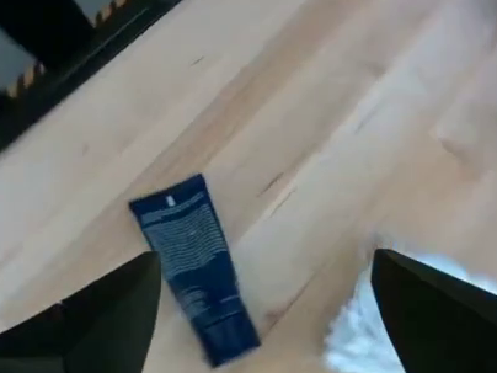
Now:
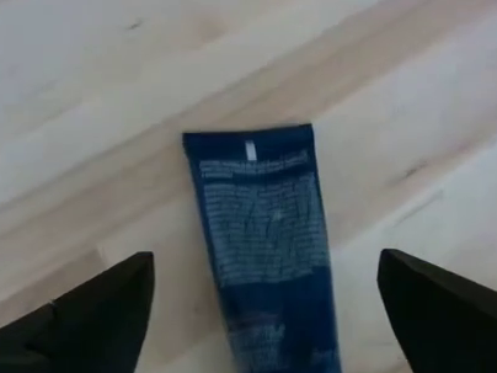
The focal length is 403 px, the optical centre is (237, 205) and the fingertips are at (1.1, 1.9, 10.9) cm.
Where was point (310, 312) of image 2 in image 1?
[219, 279]
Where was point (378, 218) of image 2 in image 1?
[259, 215]
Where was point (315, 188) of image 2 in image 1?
[210, 210]
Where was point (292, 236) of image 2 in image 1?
[201, 241]
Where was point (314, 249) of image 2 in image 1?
[214, 244]
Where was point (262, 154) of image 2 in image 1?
[177, 200]
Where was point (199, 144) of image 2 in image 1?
[139, 206]
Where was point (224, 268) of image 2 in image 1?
[166, 269]
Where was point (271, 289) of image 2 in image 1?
[194, 272]
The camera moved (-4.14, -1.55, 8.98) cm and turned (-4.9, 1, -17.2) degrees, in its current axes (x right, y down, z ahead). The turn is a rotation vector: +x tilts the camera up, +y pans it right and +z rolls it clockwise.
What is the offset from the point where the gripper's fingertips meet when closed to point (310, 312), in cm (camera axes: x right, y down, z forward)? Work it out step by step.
Match in image 1: (219, 279)
Lens distortion: small
Corrected for the turn = (219, 279) rotated by (4.9, -1, 17.2) degrees = (197, 235)
Shift in x = 197 - 310 = -113 px
Pixels from centre = 197 - 237 = -40 px
Depth = (focal length * move right - pixels from centre * move ahead) / shift = (403 * (-4.14) - (-40) * 8.98) / (-113) = (-1668.42 - (-359.2)) / (-113) = -1309.22 / (-113) = 11.6 cm
Right of the camera = (x - centre x) * depth / focal length = (310 - 237) * 11.6 / 403 = 2.1 cm
Down from the camera = (y - centre y) * depth / focal length = (312 - 205) * 11.6 / 403 = 3.1 cm
Offset = (right, down, depth) - fingertips = (2.1, 3.1, 11.6) - (1.1, 1.9, 10.9) = (1.0, 1.2, 0.7) cm
Between the fingers? maybe
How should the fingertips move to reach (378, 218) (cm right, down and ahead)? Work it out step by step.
Match in image 1: (259, 215)
Lens distortion: small
Corrected for the turn = (259, 215) rotated by (4.9, -1, 17.2) degrees = (253, 186)
Shift in x = 253 - 378 = -125 px
Pixels from centre = 253 - 237 = 16 px
Depth = (focal length * move right - pixels from centre * move ahead) / shift = (403 * (-4.14) - 16 * 8.98) / (-125) = (-1668.42 - 143.68) / (-125) = -1812.1 / (-125) = 14.5 cm
Right of the camera = (x - centre x) * depth / focal length = (378 - 237) * 14.5 / 403 = 5.1 cm
Down from the camera = (y - centre y) * depth / focal length = (218 - 205) * 14.5 / 403 = 0.5 cm
Offset = (right, down, depth) - fingertips = (5.1, 0.5, 14.5) - (1.1, 1.9, 10.9) = (4.0, -1.4, 3.6) cm
Between the fingers? no
